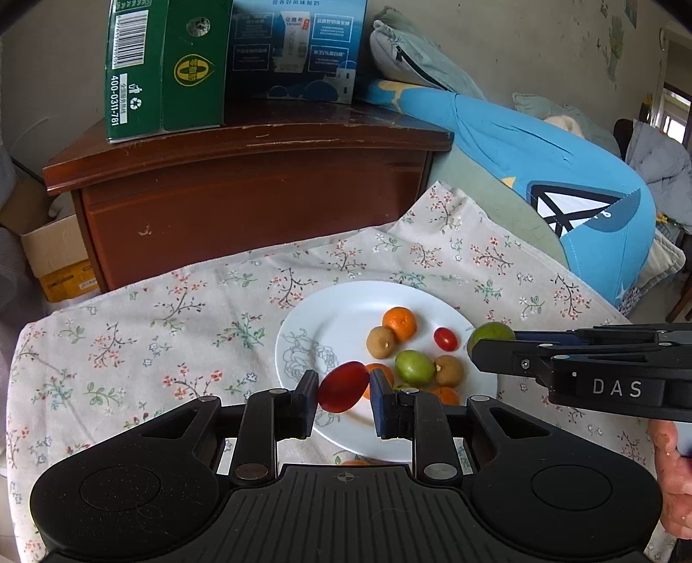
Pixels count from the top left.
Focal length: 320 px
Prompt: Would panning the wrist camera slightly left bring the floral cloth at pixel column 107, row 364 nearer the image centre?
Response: Yes

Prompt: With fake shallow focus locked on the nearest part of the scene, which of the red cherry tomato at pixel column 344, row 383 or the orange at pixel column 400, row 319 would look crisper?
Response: The red cherry tomato

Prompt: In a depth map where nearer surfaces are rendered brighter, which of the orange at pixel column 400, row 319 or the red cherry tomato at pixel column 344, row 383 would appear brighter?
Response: The red cherry tomato

